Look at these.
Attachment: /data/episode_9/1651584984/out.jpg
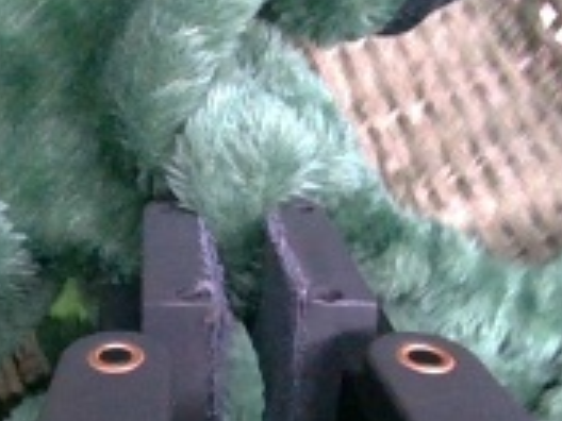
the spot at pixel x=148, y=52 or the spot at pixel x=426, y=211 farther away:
the spot at pixel x=426, y=211
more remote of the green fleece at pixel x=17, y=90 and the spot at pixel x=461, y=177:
the spot at pixel x=461, y=177
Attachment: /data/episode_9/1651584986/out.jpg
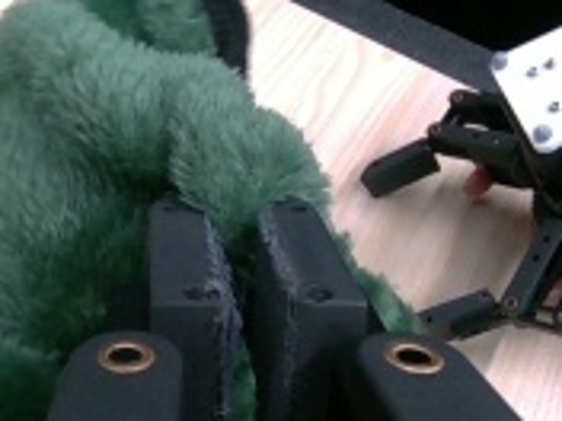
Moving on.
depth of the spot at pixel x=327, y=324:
8 centimetres
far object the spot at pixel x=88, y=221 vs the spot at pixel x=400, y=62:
the spot at pixel x=400, y=62
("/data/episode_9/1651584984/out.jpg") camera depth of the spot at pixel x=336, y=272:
9 centimetres
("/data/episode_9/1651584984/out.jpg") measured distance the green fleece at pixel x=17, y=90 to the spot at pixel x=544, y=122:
16 centimetres
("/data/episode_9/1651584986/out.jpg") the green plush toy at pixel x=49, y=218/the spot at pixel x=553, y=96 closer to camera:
the green plush toy at pixel x=49, y=218
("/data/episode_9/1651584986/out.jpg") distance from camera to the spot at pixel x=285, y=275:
8 centimetres
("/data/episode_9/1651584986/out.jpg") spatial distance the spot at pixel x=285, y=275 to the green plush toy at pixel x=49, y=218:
4 centimetres
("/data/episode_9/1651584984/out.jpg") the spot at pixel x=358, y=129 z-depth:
20 centimetres
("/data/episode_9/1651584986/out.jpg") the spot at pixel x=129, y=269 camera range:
11 centimetres
